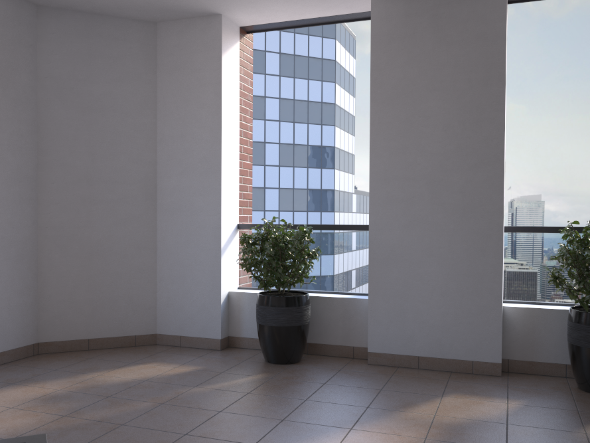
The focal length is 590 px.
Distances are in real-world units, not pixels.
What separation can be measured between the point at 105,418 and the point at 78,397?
19.5 inches

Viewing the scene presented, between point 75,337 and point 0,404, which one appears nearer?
point 0,404

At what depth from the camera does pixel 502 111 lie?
430cm

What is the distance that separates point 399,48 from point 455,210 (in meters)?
1.31

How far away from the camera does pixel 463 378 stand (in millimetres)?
4239

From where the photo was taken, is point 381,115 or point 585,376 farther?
point 381,115

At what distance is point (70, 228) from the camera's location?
5.00m

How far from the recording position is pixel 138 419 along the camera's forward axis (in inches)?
131

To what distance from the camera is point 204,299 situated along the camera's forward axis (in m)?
5.15

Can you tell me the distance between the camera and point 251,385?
4029mm

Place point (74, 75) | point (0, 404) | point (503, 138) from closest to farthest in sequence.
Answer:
point (0, 404) < point (503, 138) < point (74, 75)

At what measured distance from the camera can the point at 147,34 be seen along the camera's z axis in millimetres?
5277

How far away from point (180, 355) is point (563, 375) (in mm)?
2987

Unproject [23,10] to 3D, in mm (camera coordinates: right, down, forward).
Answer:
(-2183, -1691, 4761)

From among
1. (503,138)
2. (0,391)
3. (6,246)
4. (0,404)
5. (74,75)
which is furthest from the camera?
(74,75)

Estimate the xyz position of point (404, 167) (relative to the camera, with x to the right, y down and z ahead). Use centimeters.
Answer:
(84, -42, 455)

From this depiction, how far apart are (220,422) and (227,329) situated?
193 centimetres

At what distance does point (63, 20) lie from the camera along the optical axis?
196 inches

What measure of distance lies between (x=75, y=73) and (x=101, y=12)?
0.57 meters

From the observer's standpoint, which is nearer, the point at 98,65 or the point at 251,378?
the point at 251,378

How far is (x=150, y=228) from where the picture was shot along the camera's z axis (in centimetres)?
529

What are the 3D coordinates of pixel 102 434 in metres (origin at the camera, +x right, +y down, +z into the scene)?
(-1.02, 1.13, 3.10)

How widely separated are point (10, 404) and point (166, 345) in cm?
180
